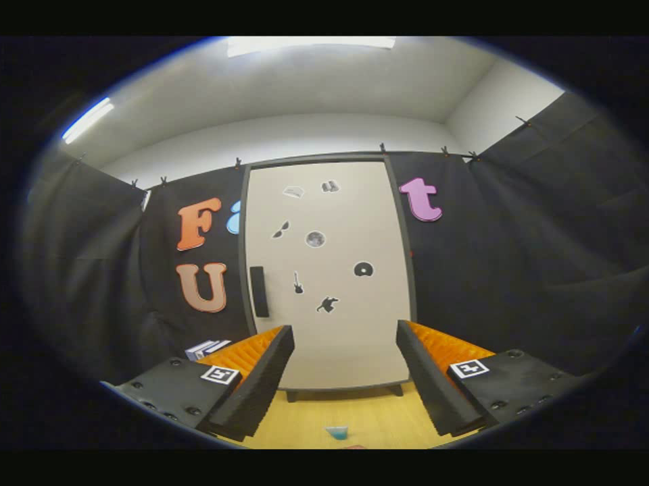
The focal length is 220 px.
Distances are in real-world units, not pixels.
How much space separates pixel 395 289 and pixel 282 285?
0.968 feet

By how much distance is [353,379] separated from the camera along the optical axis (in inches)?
20.42

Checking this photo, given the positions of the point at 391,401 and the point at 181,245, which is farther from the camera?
the point at 181,245

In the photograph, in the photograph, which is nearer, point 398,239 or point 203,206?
point 398,239

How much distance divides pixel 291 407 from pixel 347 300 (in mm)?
466

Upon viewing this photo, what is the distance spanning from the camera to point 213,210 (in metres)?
1.038

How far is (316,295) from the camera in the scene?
55.4 cm

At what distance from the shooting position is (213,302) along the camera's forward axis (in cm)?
93.9

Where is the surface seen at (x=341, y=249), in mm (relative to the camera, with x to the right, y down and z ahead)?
(42, 19, 567)

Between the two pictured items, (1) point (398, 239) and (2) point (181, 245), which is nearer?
(1) point (398, 239)

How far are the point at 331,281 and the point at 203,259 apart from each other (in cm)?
75.6

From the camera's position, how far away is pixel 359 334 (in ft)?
1.756

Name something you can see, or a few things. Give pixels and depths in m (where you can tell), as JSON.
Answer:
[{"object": "black handle", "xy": [259, 290]}, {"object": "wooden bench", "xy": [370, 418]}, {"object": "pale cabinet", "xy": [328, 270], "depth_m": 0.561}]

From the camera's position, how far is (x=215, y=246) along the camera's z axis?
99.9 cm

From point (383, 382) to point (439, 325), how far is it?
482mm

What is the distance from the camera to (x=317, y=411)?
0.487 metres

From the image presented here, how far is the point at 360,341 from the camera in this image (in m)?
0.532

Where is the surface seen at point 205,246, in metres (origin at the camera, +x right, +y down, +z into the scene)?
(-0.596, 0.015, 1.000)
